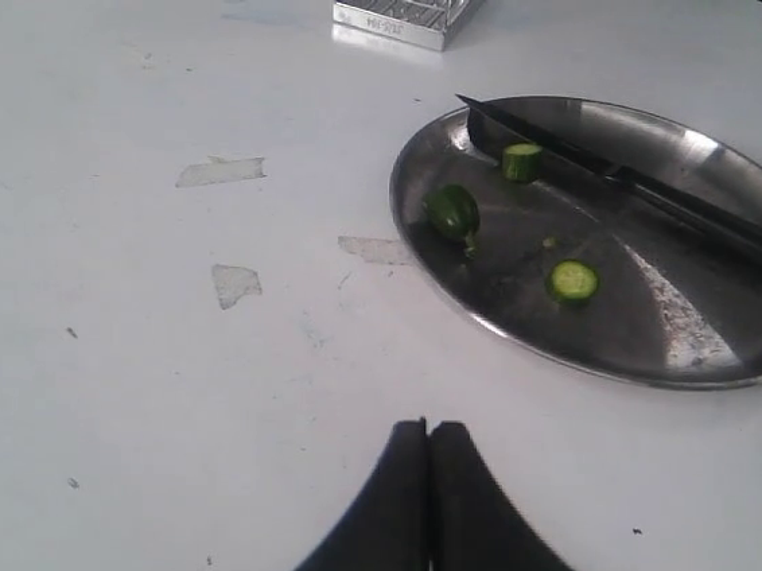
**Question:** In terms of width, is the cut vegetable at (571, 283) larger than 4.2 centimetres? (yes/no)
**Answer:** No.

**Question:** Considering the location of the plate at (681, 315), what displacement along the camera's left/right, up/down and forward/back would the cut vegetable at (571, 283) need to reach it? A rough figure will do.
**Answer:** Right by 6 centimetres, then down by 2 centimetres, then forward by 1 centimetre.

